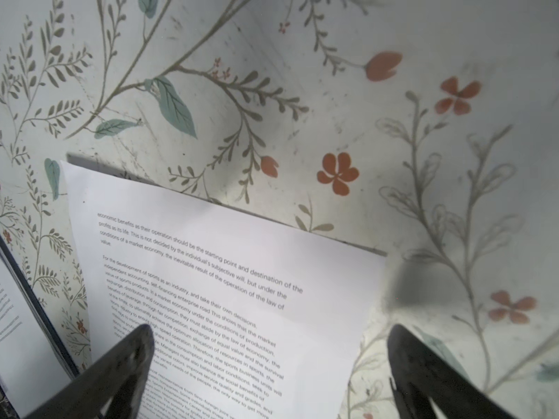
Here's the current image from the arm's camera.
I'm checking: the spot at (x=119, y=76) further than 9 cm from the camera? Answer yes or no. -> Yes.
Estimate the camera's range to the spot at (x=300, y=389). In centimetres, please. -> 13.8 cm.
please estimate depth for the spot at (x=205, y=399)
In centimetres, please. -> 17.3 cm.
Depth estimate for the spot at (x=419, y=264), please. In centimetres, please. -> 9.9 cm.
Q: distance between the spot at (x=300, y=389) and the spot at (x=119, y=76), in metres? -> 0.195 m.
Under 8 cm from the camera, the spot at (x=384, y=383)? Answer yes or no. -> No.
